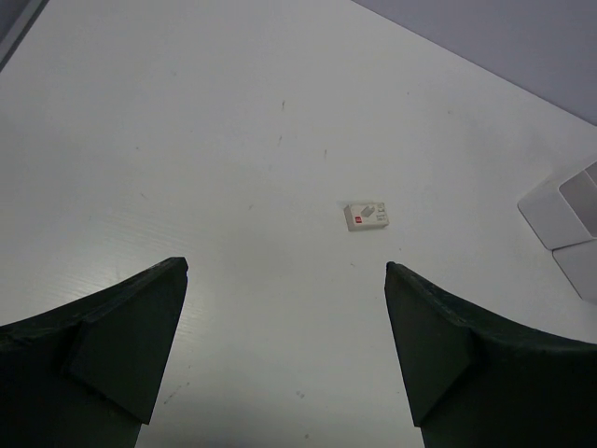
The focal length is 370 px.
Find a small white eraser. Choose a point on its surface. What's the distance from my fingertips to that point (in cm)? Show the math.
Where the fingertips would meet: pixel (283, 268), depth: about 14.9 cm
Small white eraser: pixel (364, 215), depth: about 46.2 cm
Ahead = object depth - fingertip depth = 46.2 - 14.9 = 31.3 cm
Right of the fingertips: about 8.9 cm
Down from the fingertips: about -3.2 cm
Total distance = sqrt(ahead^2 + right^2 + down^2) = sqrt(31.3^2 + 8.9^2 + (-3.2)^2) = 32.7 cm
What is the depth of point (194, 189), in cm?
41.0
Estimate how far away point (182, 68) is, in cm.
45.5
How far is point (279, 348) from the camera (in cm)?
38.8
